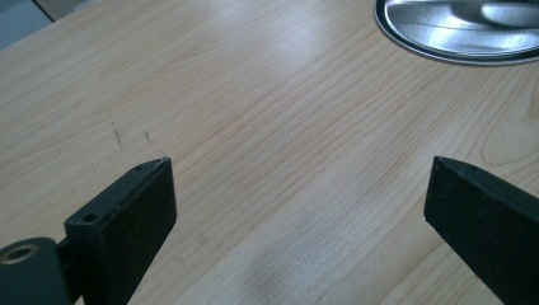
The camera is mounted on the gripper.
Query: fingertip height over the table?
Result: 4.9 cm.
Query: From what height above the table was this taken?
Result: 14.8 cm.
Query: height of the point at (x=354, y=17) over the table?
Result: 0.0 cm.
